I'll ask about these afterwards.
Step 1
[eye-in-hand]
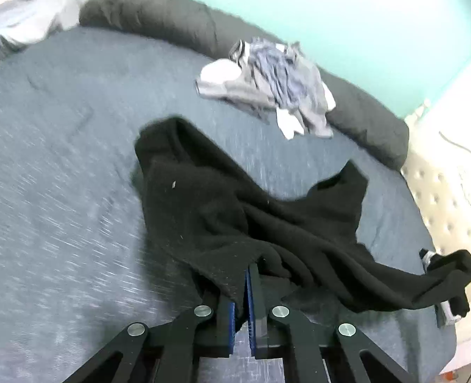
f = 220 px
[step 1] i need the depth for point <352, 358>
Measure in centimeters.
Roughly 4.6 cm.
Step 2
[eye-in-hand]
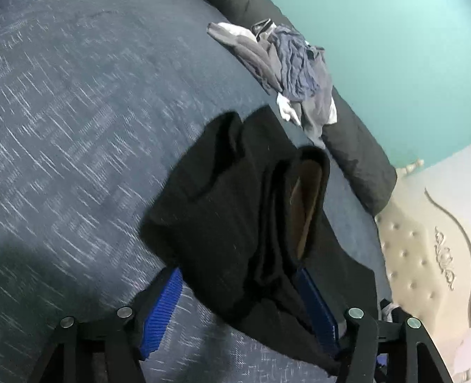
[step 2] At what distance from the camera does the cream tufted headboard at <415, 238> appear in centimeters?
Roughly 90.2 cm.
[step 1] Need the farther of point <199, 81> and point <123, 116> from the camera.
Point <199, 81>.
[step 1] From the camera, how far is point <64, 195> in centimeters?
Roughly 20.7 cm.
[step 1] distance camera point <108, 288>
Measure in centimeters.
Roughly 18.0 cm.
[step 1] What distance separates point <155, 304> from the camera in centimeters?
Roughly 19.7 cm.
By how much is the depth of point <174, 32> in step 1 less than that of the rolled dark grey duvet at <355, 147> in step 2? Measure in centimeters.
29.8 cm.
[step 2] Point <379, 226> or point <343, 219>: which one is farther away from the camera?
Point <379, 226>.
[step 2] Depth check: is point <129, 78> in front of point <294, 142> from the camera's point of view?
Yep.
